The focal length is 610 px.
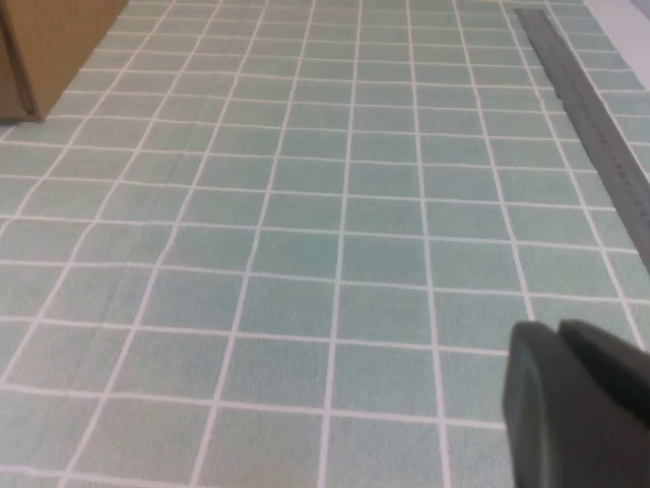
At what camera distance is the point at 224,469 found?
0.788ft

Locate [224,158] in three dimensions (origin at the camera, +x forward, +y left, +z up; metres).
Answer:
(0.413, 0.062, 0.062)

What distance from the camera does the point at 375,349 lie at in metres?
0.29

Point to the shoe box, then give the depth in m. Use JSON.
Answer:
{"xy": [51, 46], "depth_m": 0.468}

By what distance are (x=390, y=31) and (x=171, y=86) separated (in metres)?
0.22

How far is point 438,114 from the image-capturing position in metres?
0.46

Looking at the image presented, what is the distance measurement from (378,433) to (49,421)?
13.6 centimetres

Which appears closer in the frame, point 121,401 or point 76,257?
point 121,401

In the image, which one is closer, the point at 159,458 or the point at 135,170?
the point at 159,458

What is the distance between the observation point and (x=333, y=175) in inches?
15.68

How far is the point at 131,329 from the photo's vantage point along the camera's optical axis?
0.29m

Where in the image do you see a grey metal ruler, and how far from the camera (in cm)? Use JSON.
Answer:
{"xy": [594, 122], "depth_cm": 45.4}

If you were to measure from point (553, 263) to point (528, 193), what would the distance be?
0.217 feet

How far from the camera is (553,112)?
0.46m

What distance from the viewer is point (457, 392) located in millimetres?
268

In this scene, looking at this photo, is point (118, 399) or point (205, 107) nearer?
point (118, 399)

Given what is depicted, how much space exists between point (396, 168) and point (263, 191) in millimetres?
90

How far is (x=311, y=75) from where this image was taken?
511mm

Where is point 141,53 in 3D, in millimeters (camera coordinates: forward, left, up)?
(541, 153, 173)
